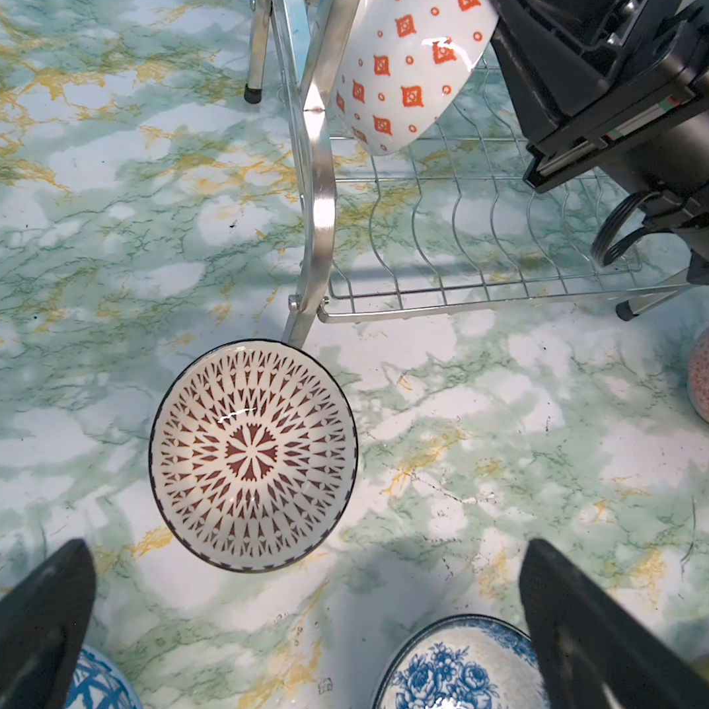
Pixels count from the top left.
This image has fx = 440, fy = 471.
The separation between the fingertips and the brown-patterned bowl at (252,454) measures 7.7 inches.
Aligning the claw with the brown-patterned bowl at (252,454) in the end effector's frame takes 1.1 inches left and 4.7 inches down.
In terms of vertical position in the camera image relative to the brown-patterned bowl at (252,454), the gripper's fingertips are further down.
